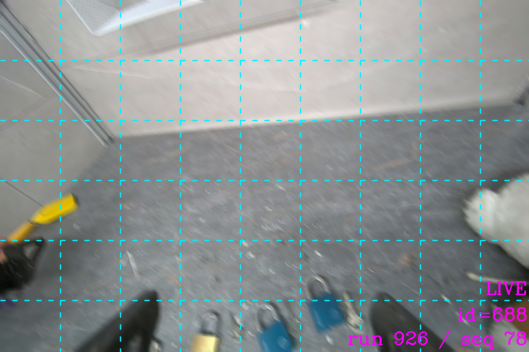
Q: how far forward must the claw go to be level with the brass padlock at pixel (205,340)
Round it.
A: The remaining forward travel before the fingers are even with the brass padlock at pixel (205,340) is 11 cm.
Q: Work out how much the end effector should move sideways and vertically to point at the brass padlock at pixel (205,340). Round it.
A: The gripper is lined up with the brass padlock at pixel (205,340) once it moves 8 cm left and 23 cm down.
